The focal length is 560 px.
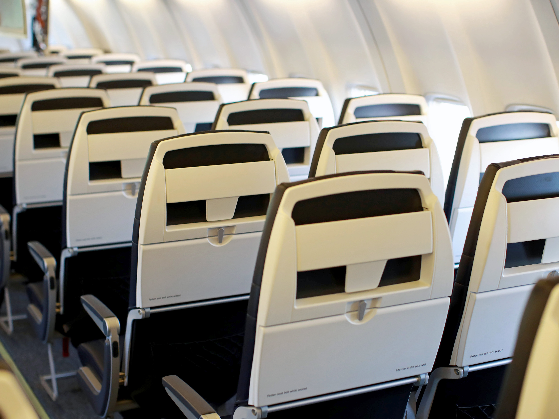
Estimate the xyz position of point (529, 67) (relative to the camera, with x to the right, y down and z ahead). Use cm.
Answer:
(193, -110, 441)

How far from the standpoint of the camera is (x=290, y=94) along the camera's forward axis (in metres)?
4.90

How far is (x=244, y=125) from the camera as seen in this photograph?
3.45 m

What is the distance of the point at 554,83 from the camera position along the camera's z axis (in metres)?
4.17

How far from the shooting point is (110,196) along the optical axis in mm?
2766

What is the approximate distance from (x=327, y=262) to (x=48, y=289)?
196 centimetres

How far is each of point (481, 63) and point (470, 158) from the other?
268 cm

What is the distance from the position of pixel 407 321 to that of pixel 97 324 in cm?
140

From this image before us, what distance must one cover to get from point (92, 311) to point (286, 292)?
1331 millimetres

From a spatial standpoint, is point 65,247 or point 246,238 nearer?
point 246,238

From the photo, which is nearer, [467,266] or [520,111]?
[467,266]

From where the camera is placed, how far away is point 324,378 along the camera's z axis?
154 cm

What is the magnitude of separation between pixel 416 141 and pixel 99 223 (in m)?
1.61

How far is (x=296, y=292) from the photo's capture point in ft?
4.86

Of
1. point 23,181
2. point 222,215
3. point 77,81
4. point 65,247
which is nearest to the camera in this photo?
point 222,215

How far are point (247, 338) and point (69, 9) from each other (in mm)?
20443

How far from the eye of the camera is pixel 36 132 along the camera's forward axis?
3.40 metres

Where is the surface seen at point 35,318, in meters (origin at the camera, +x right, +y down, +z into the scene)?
(-1.39, 0.62, 3.17)

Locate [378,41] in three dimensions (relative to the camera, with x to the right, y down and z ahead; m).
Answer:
(1.11, -1.88, 6.32)

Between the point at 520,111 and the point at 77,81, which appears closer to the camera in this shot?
the point at 520,111

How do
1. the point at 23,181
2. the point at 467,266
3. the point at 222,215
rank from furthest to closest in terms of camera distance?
the point at 23,181 → the point at 222,215 → the point at 467,266

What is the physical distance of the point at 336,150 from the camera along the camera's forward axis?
261 cm

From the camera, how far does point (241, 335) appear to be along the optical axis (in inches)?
96.0
